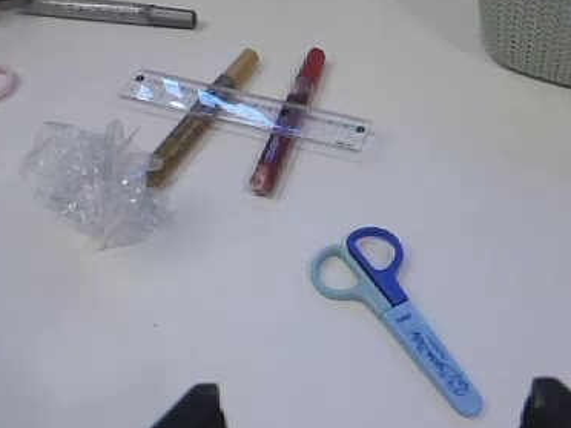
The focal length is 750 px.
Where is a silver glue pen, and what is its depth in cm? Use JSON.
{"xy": [52, 5], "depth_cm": 54.4}
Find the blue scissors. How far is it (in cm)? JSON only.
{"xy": [379, 292], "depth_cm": 39.6}
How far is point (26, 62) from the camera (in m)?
0.525
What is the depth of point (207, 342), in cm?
38.5
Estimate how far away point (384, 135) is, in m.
0.478
